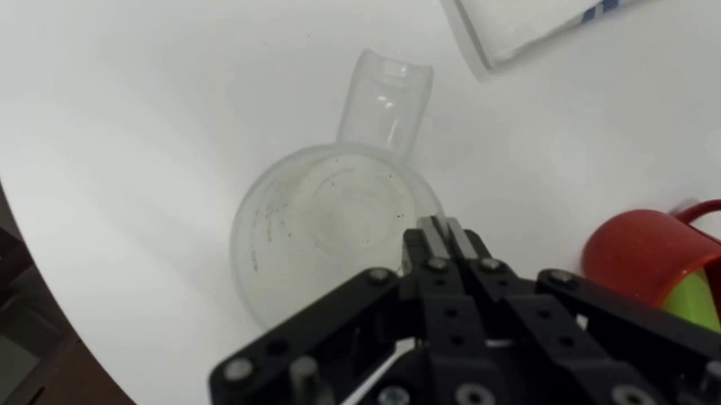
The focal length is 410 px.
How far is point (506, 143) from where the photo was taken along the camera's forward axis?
0.921ft

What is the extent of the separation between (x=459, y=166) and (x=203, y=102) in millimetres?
172

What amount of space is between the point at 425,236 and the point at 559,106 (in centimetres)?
18.0

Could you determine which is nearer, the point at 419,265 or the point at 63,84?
the point at 419,265

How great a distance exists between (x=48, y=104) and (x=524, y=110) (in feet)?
0.978

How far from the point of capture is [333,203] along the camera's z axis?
0.711 feet

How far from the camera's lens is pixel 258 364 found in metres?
0.088

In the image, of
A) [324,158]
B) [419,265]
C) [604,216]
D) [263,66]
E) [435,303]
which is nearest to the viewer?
[435,303]

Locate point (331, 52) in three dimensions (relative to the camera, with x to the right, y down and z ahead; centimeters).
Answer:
(-1.9, -9.3, 25.2)

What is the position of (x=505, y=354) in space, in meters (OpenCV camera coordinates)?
(0.032, 0.034, 0.094)

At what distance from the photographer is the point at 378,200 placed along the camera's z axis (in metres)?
0.219

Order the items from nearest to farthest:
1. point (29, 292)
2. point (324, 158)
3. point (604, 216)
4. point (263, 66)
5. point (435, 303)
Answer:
point (435, 303) → point (324, 158) → point (263, 66) → point (604, 216) → point (29, 292)

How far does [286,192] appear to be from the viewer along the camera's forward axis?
0.700 feet

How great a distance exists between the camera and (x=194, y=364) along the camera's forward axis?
0.328 metres

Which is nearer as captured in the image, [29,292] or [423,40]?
[423,40]

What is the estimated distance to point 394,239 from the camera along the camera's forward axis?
0.721 feet

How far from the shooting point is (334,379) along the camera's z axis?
0.327ft

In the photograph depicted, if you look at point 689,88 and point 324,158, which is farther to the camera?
point 689,88

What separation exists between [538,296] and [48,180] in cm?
29.7

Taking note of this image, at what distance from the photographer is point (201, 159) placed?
0.882 ft

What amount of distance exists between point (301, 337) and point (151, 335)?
10.74 inches

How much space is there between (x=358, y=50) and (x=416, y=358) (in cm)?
20.5

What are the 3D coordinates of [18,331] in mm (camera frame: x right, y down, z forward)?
(-961, 356, 1155)
